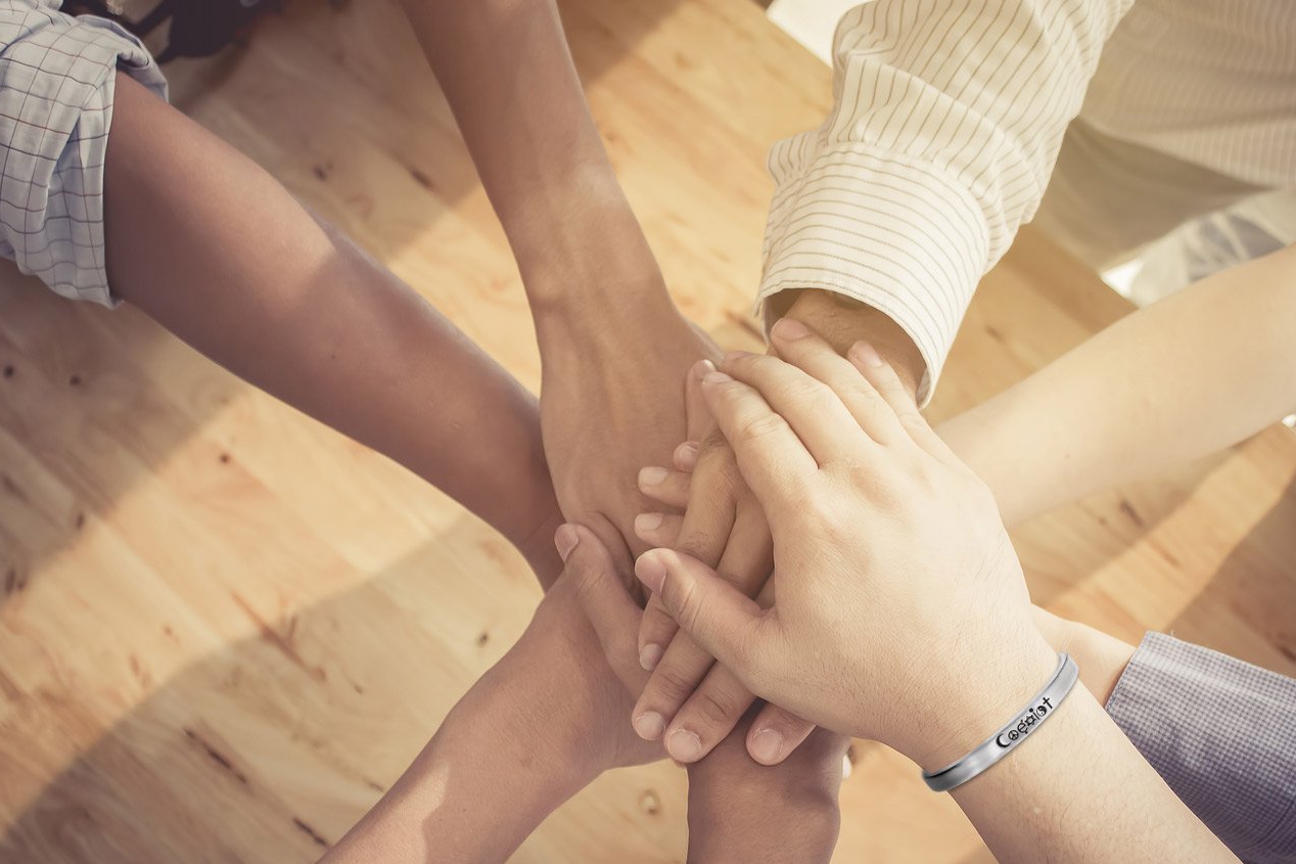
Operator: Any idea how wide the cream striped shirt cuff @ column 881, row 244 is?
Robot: The real width of the cream striped shirt cuff @ column 881, row 244 is roughly 9.5 centimeters.
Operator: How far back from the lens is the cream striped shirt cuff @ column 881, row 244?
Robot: The camera sees the cream striped shirt cuff @ column 881, row 244 at a depth of 55.4 centimeters.
